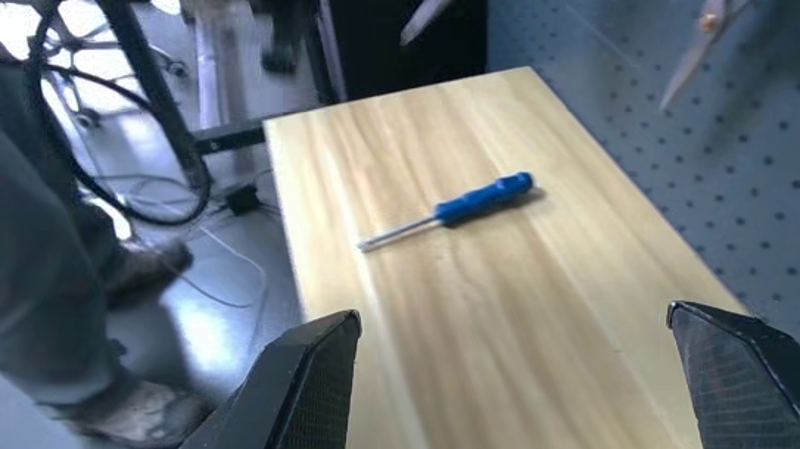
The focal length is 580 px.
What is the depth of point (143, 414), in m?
1.040
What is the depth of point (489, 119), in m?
0.576
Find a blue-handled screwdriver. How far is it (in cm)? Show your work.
Position in the image: (453, 211)
Opposite edges: (360, 249), (532, 180)
Size in the image = sqrt((532 - 360)^2 + (249 - 180)^2) = 185 px
True size: about 15.1 cm
Distance = focal length * true size / size in the image = 580 * 15.1 / 185 = 47.3 cm
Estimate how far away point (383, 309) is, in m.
0.414
